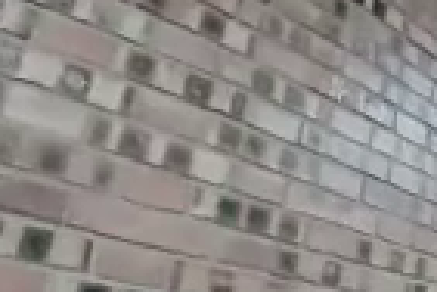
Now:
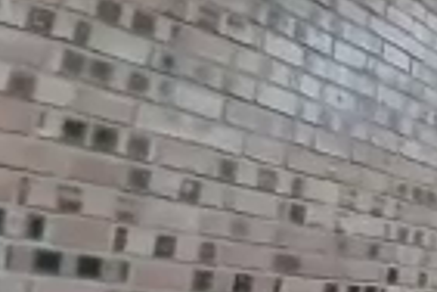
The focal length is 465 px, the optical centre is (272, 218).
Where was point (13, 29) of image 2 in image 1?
[170, 96]
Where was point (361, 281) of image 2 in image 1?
out of view
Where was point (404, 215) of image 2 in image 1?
out of view
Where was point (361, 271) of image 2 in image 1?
out of view
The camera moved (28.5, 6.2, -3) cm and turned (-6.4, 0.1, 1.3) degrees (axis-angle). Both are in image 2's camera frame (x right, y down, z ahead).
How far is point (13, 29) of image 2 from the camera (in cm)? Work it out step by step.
In image 1: (170, 96)
Lens distortion: too large to triangulate
Depth by eye: about 73.3 cm
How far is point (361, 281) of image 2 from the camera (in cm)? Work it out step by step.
In image 1: out of view, so can't triangulate
Depth by eye: about 123.1 cm
